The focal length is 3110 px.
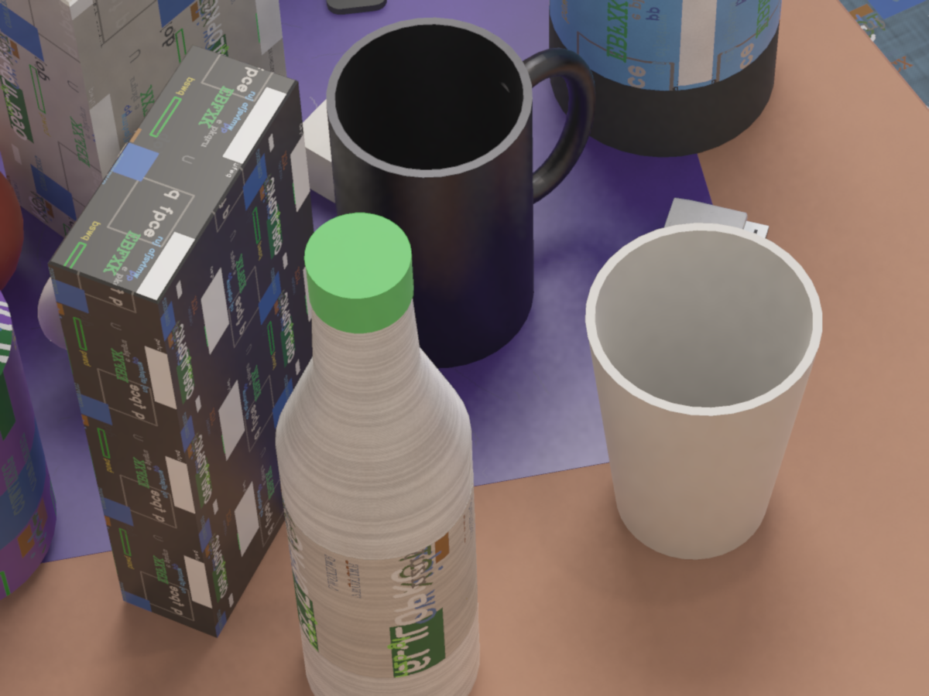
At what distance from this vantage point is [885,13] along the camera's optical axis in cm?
201.5

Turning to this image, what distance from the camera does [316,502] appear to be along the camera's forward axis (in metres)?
0.935

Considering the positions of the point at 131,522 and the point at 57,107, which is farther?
the point at 57,107

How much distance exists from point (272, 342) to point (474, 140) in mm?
147

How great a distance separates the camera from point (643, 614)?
1070 mm

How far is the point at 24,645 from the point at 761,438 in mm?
265

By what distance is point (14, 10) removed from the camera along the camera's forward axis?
1062 millimetres

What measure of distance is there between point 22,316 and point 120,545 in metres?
0.139

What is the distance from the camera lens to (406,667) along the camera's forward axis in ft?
3.307

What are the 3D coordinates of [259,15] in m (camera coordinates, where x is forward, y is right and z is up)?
(1.128, -0.074, 0.121)

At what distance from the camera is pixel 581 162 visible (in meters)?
1.184

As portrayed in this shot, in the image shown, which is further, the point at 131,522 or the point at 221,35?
the point at 221,35

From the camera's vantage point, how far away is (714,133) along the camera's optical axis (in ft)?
3.867

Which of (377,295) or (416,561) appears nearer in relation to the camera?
(377,295)

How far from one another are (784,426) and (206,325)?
0.200m

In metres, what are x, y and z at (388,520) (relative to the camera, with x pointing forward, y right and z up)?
(0.933, -0.023, -0.052)

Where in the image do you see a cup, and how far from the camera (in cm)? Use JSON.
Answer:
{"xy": [700, 352], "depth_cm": 107.5}

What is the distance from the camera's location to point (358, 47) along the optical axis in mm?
1071

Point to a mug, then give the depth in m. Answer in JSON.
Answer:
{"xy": [467, 209], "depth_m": 1.056}
